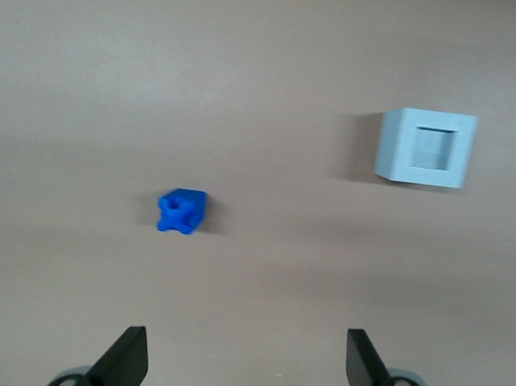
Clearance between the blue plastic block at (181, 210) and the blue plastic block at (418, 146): 0.247 m
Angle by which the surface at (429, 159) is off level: 4°
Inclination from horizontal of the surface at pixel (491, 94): 0°
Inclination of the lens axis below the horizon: 80°
